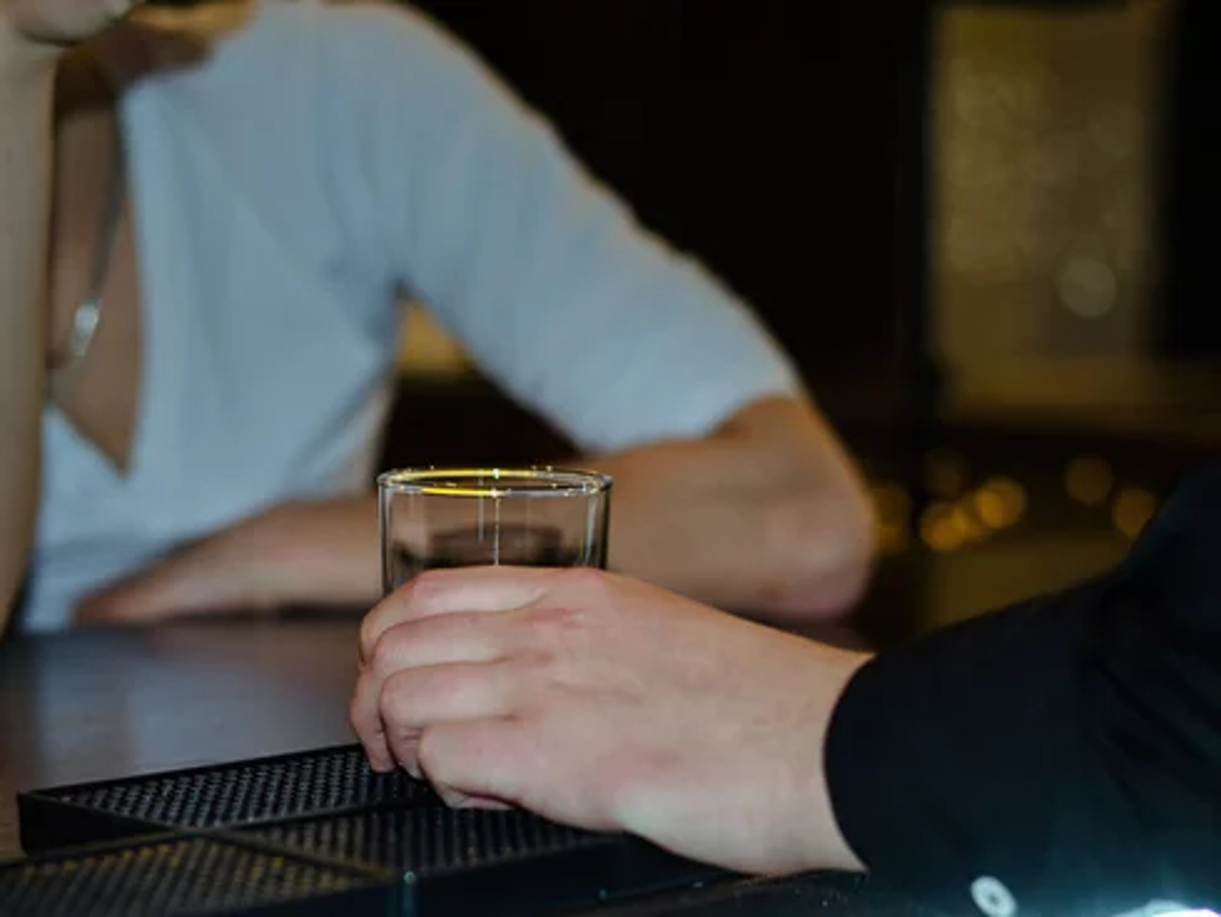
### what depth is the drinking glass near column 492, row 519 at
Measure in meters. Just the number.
1.144

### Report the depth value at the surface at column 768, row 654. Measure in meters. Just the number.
1.037

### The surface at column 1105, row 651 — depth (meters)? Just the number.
0.971

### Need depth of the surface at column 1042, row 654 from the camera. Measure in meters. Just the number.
0.978

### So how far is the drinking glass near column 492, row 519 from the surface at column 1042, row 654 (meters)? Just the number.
0.234

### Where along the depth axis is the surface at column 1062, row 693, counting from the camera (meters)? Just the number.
0.972

